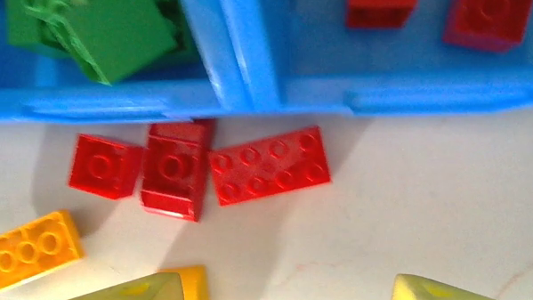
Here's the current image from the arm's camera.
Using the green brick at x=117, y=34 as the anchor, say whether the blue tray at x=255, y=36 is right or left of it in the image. right
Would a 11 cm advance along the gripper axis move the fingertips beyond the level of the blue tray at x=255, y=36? yes
